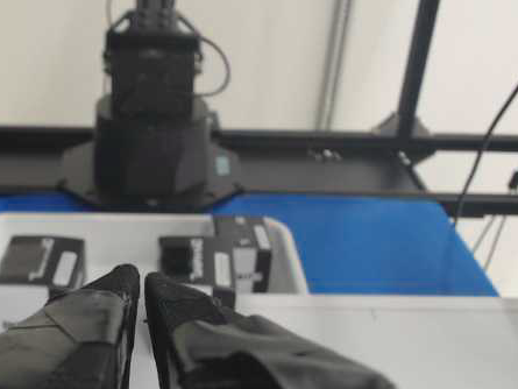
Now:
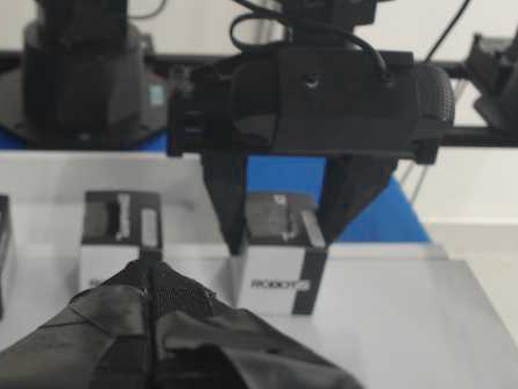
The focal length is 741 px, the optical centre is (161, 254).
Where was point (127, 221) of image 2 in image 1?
[200, 263]
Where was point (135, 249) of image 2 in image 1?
[209, 288]
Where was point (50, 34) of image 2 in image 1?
[122, 105]
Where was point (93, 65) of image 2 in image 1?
[162, 134]
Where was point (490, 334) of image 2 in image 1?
out of view
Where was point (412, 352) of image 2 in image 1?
out of view
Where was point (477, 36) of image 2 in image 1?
out of view
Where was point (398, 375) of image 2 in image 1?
out of view
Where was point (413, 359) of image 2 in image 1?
out of view
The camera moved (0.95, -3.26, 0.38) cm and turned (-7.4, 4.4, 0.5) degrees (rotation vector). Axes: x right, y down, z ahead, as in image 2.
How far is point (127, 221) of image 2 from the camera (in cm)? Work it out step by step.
Match in image 1: (200, 263)
Lens distortion: small
With the camera's turn undone = (200, 263) rotated by (7.4, -4.4, -0.5) degrees = (143, 167)
Disparity in y = 167 - 221 = -54 px
Pixels from centre = 167 - 254 = -87 px
Depth = (focal length × move down - pixels from centre × move ahead) / disparity = (741 × (-3.26) - (-87) × 0.38) / (-54) = (-2415.66 - (-33.06)) / (-54) = -2382.6 / (-54) = 44.1 cm
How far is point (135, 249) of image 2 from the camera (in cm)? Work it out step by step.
Match in image 1: (209, 288)
Lens distortion: small
With the camera's turn undone = (209, 288) rotated by (7.4, -4.4, -0.5) degrees = (152, 192)
Disparity in y = 192 - 249 = -57 px
Pixels from centre = 192 - 254 = -62 px
Depth = (focal length × move down - pixels from centre × move ahead) / disparity = (741 × (-3.26) - (-62) × 0.38) / (-57) = (-2415.66 - (-23.56)) / (-57) = -2392.1 / (-57) = 42.0 cm
